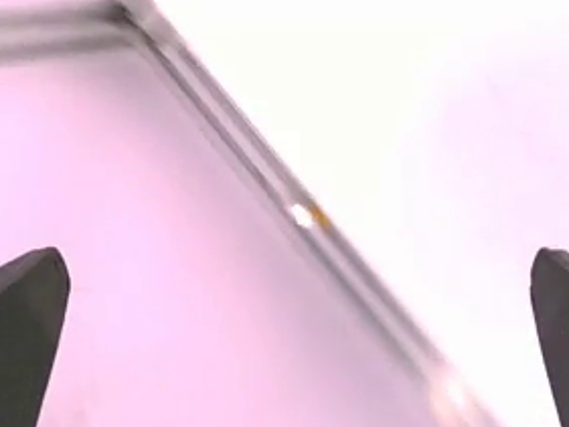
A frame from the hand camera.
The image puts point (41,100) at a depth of 22.0 inches.
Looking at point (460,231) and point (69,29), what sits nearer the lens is point (460,231).
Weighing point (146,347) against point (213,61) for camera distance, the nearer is point (146,347).
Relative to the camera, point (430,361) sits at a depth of 21.0 inches.
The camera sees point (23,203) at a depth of 19.4 inches.
